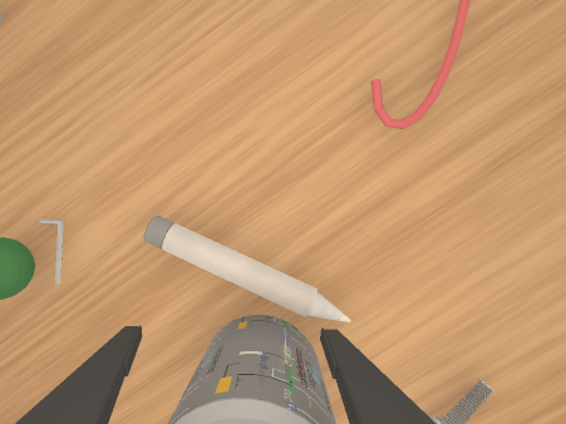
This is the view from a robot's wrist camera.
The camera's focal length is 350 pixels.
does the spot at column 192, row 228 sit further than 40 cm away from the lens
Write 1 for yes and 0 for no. 0
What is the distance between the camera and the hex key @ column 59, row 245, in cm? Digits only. 21.9
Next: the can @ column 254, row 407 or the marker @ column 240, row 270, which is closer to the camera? can
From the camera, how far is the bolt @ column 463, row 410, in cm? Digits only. 21.6
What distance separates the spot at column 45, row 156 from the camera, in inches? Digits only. 8.8
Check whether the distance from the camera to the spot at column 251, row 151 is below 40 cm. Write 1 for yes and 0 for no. 1
